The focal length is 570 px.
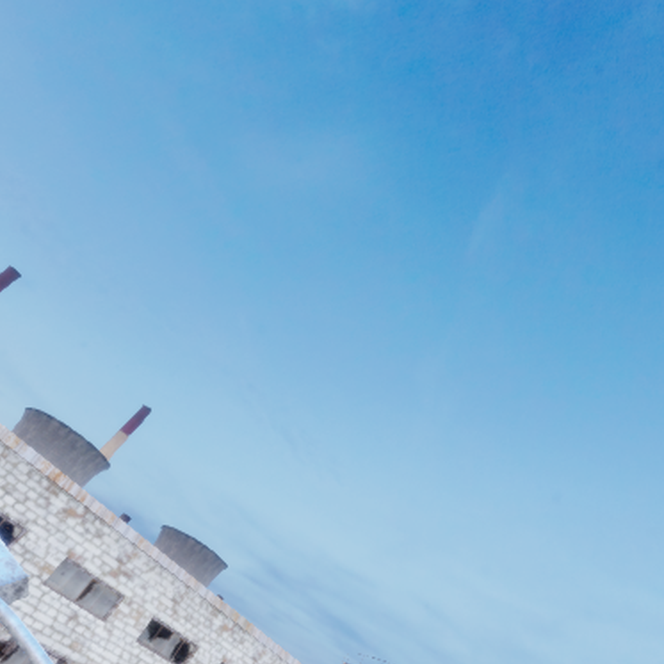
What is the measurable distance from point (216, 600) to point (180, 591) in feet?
5.73

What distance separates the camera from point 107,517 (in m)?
20.9

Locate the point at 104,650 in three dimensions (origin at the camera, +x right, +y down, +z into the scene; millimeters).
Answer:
(-8096, 11771, 20741)

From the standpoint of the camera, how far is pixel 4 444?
18.9 meters

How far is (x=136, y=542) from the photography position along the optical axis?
21.5 metres

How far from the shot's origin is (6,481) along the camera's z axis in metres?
19.0

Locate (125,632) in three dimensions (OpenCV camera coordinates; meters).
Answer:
(-7.54, 11.46, 21.34)

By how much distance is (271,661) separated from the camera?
1035 inches

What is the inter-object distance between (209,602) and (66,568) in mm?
19013

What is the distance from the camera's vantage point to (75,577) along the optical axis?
126 feet

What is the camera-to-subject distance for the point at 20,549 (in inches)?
753

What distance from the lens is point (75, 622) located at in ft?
66.0

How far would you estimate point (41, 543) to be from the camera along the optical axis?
19561 millimetres

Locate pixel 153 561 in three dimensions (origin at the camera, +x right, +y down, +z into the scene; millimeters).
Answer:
(-6685, 9117, 22301)
